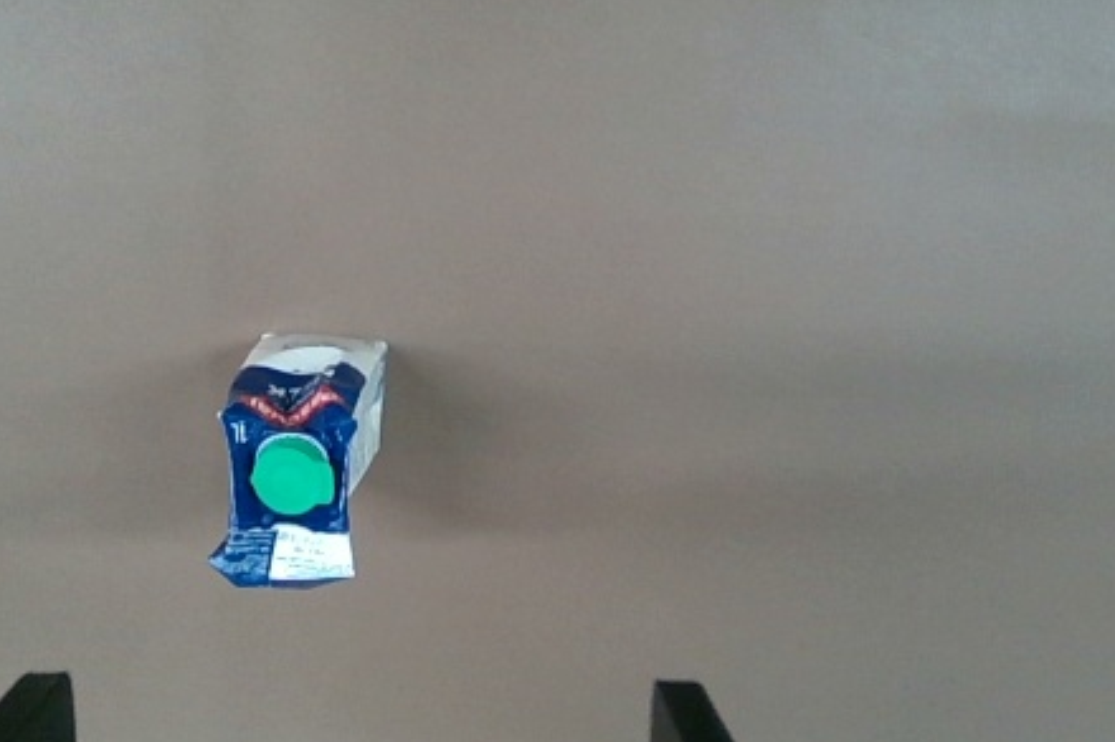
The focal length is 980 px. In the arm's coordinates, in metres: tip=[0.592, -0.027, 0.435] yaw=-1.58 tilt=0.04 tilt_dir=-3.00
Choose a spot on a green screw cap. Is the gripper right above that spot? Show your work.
Green screw cap: pixel (292, 477)
Spot straight below the gripper: (407, 332)
Gap right in the picture ≈ -0.046 m
Gap up in the picture ≈ -0.032 m
Picture right, in the arm's axes = (cos(yaw), sin(yaw)) = (cos(-1.58), sin(-1.58)) = (-0.009, -1.000)
Picture up, in the arm's axes = (-sin(yaw), cos(yaw)) = (1.000, -0.009)
Move = gap right · picture right + gap up · picture up = -0.046 · (-0.009, -1.000) + (-0.032) · (1.000, -0.009) = (-0.032, 0.046) m
New position = tip + move = (0.592, -0.027) + (-0.032, 0.046) = (0.560, 0.019) m
Length of the move = √((-0.032)² + 0.046²) = 0.056 m
Lined up (within 0.02 m)? 0.056 ≥ 0.02, so no
